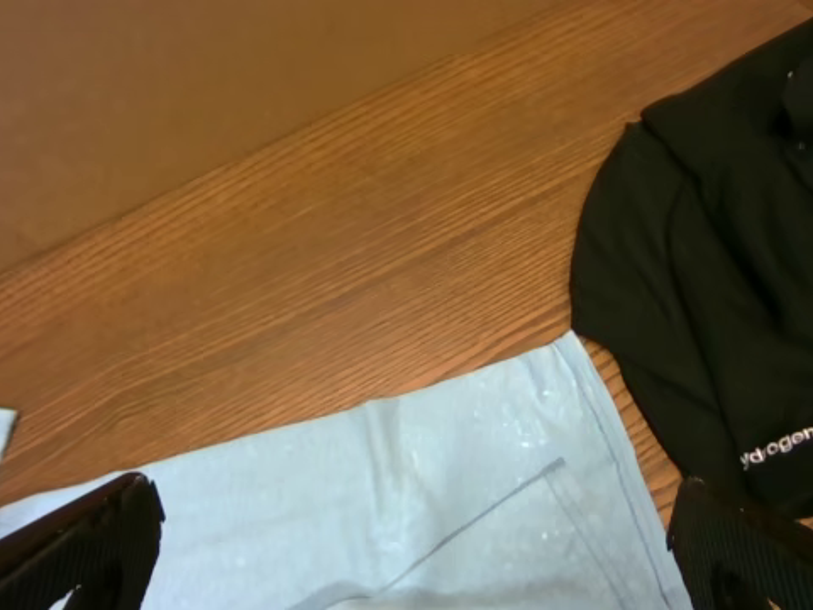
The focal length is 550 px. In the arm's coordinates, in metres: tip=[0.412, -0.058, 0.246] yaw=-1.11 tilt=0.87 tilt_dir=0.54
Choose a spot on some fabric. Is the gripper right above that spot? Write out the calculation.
Fabric: at (451, 497)
Spot straight below the gripper: (456, 543)
Offset right in the picture ≈ -0.003 m
Offset up in the picture ≈ 0.026 m
Picture right, in the arm's axes = (cos(yaw), sin(yaw)) = (cos(-1.11), sin(-1.11)) = (0.445, -0.896)
Picture up, in the arm's axes = (-sin(yaw), cos(yaw)) = (0.896, 0.445)
Move = offset right × picture right + offset up × picture up = -0.003 × (0.445, -0.896) + 0.026 × (0.896, 0.445) = (0.022, 0.014) m
Target = tip + move = (0.412, -0.058) + (0.022, 0.014) = (0.434, -0.044) m
Distance to move = √(0.022² + 0.014²) = 0.026 m
Lined up (within 0.02 m)? 0.026 ≥ 0.02, so no
